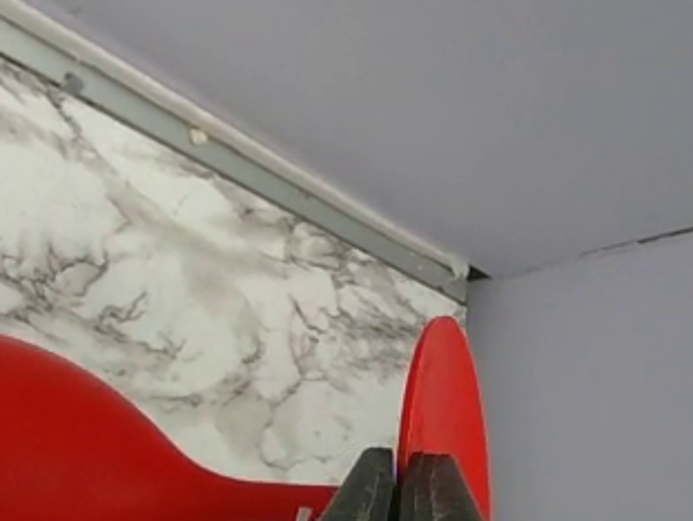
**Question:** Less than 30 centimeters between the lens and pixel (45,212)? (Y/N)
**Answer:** N.

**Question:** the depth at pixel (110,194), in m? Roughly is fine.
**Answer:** 0.44

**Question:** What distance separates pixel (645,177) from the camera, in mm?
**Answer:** 559

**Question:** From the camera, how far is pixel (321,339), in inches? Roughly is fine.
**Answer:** 21

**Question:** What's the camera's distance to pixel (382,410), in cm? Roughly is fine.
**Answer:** 57

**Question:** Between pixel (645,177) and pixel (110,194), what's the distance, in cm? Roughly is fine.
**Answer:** 33

